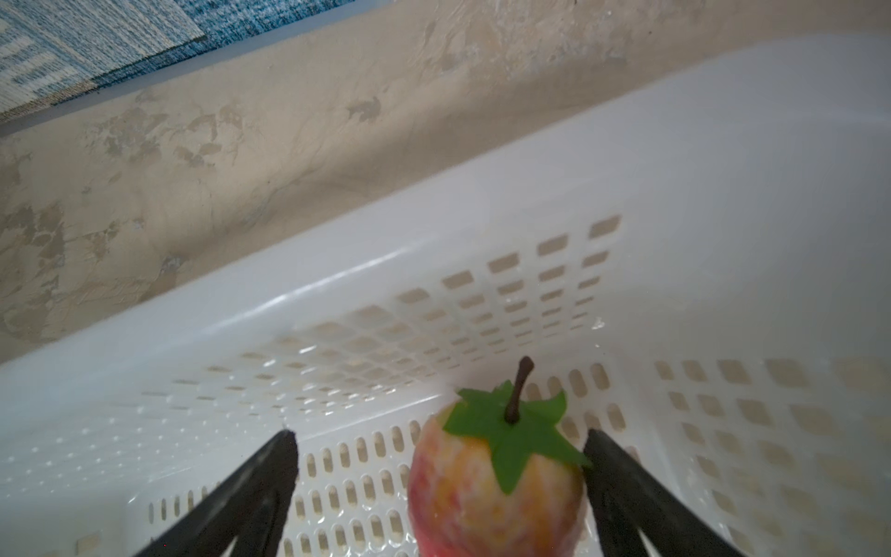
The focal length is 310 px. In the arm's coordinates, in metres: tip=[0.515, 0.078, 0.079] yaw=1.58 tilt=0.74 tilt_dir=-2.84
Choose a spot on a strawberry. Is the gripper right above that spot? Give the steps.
Strawberry: pixel (492, 486)
Where the gripper would land: (436, 453)
Error right in the image ≈ 0.018 m
Error up in the image ≈ -0.004 m
Image right, in the arm's axes = (cos(yaw), sin(yaw)) = (cos(1.58), sin(1.58)) = (-0.009, 1.000)
Image up, in the arm's axes = (-sin(yaw), cos(yaw)) = (-1.000, -0.009)
Move = error right × image right + error up × image up = 0.018 × (-0.009, 1.000) + (-0.004) × (-1.000, -0.009) = (0.004, 0.018) m
Target = tip + move = (0.515, 0.078) + (0.004, 0.018) = (0.519, 0.096) m
Length of the move = √(0.004² + 0.018²) = 0.018 m
Lined up (within 0.02 m)? 0.018 < 0.02, so yes
